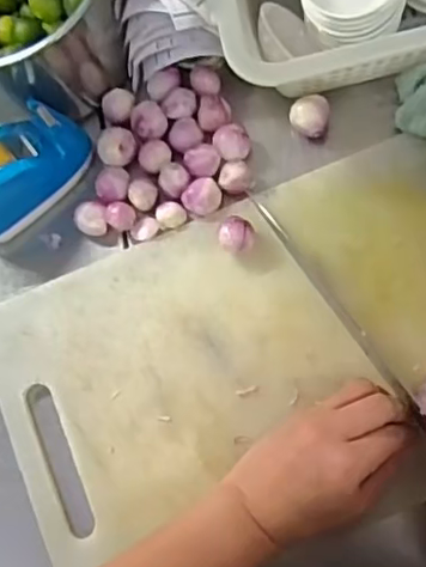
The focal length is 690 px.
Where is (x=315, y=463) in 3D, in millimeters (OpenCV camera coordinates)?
(63, 111, 412)

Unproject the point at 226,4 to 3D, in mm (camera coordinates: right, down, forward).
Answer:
(10, -188, 484)

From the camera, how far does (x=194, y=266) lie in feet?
1.752

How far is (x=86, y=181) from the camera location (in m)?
0.576

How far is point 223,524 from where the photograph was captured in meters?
0.433

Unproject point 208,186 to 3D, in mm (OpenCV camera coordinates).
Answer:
(-3, -73, 533)

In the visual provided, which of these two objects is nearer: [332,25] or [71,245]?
[332,25]

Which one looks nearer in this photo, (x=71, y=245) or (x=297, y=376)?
(x=297, y=376)

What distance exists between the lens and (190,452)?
1.639 ft

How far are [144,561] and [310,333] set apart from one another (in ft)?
0.658

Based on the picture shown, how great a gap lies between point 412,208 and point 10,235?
31.3 centimetres

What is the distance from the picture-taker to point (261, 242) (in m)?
0.518

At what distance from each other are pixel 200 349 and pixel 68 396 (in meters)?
0.105

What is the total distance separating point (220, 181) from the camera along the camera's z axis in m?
0.536

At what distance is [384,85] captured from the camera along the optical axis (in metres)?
0.554

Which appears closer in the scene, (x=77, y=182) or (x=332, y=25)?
(x=332, y=25)

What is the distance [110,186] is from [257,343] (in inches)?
6.56

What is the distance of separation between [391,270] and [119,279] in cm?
20.7

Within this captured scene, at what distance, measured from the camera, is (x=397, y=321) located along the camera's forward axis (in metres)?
0.492

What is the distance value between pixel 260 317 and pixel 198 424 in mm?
92

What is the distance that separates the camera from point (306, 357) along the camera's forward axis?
1.655 ft
